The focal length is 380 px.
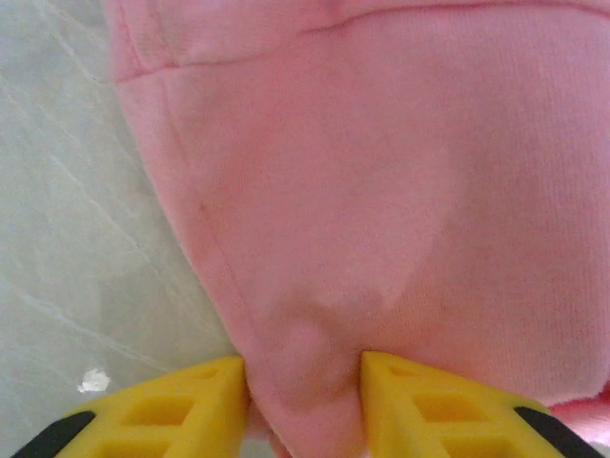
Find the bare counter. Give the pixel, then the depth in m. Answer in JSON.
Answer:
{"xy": [76, 239], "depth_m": 0.081}

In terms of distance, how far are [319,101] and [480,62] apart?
36 mm

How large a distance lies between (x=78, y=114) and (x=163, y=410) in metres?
0.063

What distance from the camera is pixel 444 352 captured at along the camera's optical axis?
8.8cm

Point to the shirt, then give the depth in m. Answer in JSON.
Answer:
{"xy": [382, 191], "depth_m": 0.084}

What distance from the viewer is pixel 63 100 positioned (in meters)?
0.077

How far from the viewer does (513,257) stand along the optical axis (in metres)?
0.087

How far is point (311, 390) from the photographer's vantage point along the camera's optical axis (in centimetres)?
8.7

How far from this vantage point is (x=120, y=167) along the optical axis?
81mm

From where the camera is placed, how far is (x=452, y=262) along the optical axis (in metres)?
0.087

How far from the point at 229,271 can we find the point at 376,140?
4.4 centimetres

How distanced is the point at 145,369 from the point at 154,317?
0.013 meters

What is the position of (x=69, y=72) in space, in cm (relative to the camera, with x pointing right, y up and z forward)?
(-4.7, 3.2, 7.6)

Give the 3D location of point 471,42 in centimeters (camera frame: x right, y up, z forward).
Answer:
(3.7, 4.0, 8.0)

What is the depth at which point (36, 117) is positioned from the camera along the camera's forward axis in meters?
0.076

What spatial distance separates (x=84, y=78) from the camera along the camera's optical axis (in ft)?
0.253
